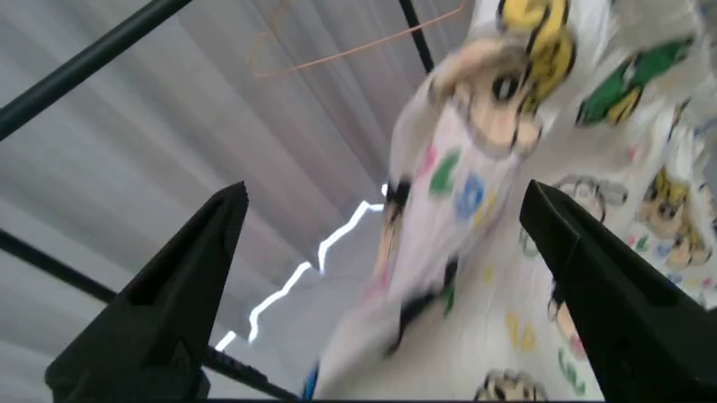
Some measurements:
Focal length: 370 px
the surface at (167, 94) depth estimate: 112.4 cm
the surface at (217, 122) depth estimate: 124.9 cm
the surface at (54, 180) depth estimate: 105.7 cm
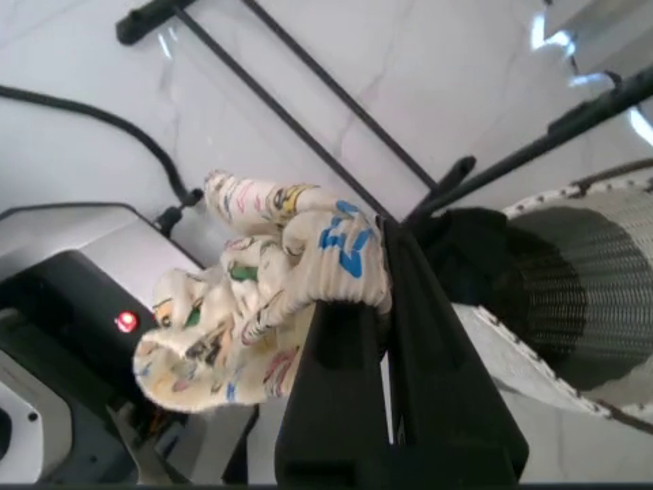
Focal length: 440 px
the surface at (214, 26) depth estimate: 97.9 cm
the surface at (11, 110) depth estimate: 83.1 cm
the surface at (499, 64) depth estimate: 116.5 cm
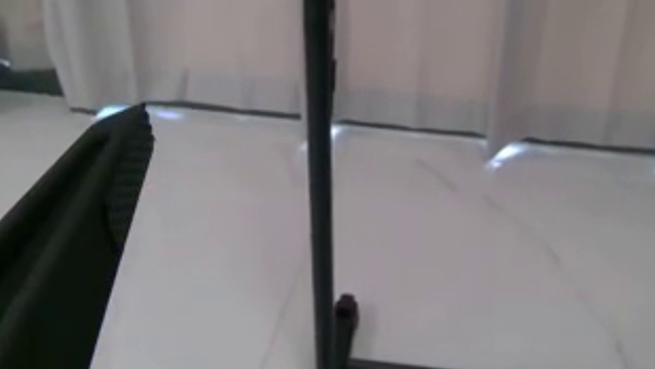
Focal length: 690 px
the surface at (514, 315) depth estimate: 108.3 cm
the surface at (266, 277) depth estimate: 116.0 cm
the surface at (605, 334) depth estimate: 104.7 cm
